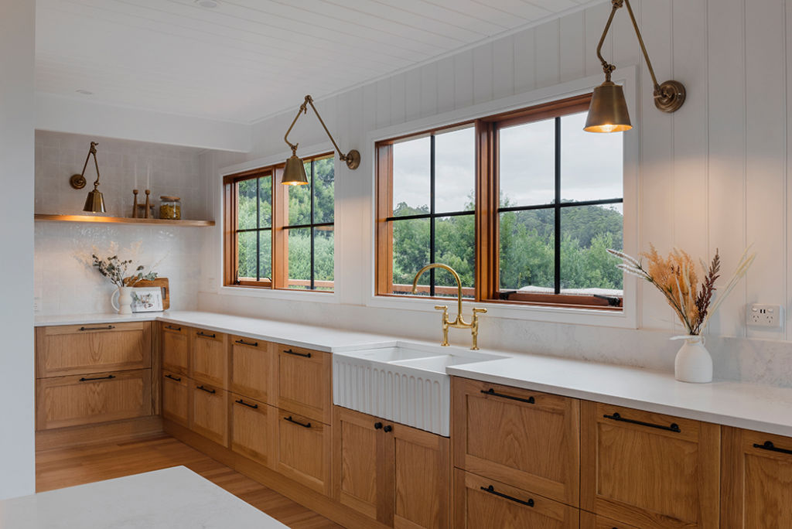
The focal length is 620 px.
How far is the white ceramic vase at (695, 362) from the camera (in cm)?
222.3
